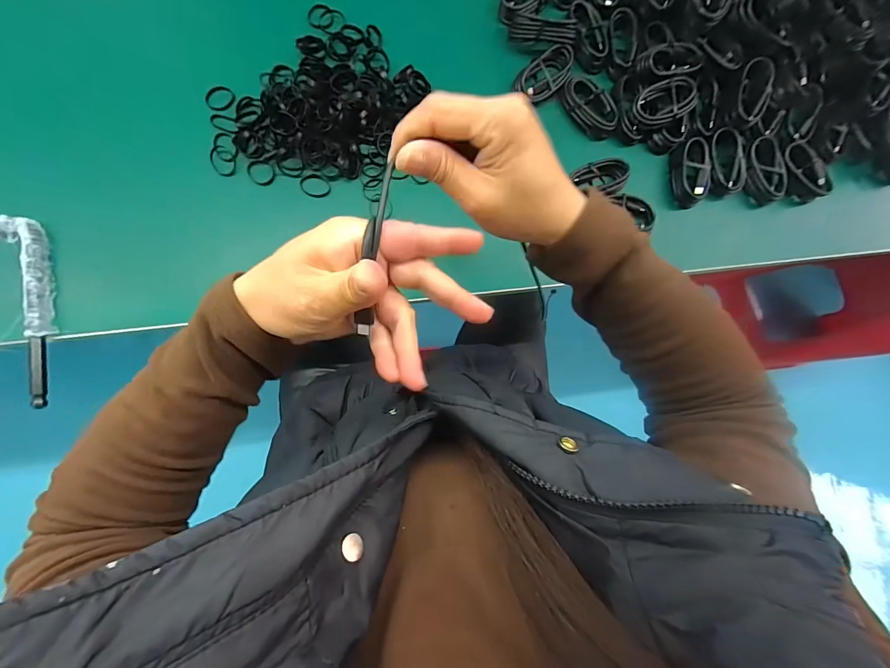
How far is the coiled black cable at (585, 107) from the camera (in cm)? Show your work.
Edges: (568, 79), (614, 134)
Physical span ≈ 7.9 cm
Apparent span = sqrt((614 - 568)^2 + (134 - 79)^2) = 72 px
Focal length ≈ 380 px
Distance from the camera = focal length * physical span / apparent span = 380 * 7.9 / 72 = 41.7 cm
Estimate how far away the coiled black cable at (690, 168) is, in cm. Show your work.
Edges: (688, 138), (692, 207)
Physical span ≈ 7.7 cm
Apparent span = sqrt((692 - 688)^2 + (207 - 138)^2) = 69 px
Distance from the camera = focal length * physical span / apparent span = 380 * 7.7 / 69 = 42.4 cm
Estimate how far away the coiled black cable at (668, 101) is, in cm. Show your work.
Edges: (633, 117), (697, 85)
Physical span ≈ 7.7 cm
Apparent span = sqrt((697 - 633)^2 + (117 - 85)^2) = 72 px
Distance from the camera = focal length * physical span / apparent span = 380 * 7.7 / 72 = 40.6 cm
